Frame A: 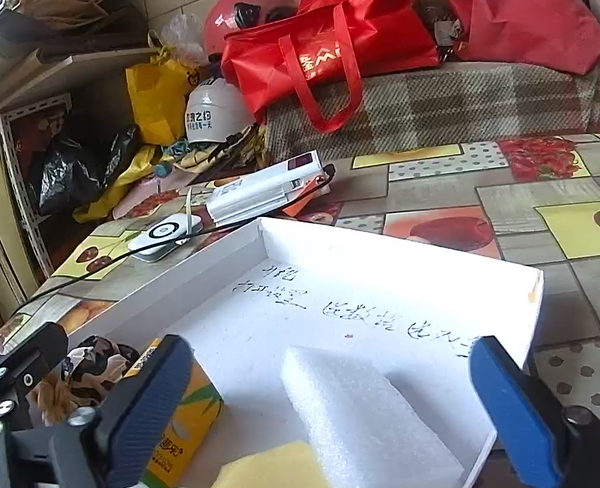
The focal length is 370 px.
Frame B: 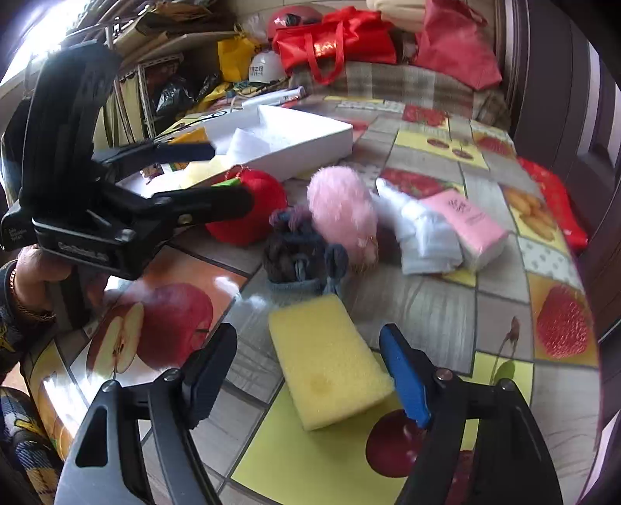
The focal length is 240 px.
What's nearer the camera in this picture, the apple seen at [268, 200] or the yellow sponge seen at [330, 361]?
the yellow sponge

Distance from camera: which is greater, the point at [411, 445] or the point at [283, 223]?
the point at [283, 223]

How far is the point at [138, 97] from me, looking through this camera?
0.723 m

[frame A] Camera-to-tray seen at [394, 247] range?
0.246 m

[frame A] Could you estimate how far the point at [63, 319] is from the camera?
0.327 m

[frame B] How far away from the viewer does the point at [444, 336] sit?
0.125 m

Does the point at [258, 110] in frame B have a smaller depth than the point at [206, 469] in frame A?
no

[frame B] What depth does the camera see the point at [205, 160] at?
0.184 m

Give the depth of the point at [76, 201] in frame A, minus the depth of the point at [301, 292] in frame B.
0.731 m

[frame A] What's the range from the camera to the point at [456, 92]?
0.571 m

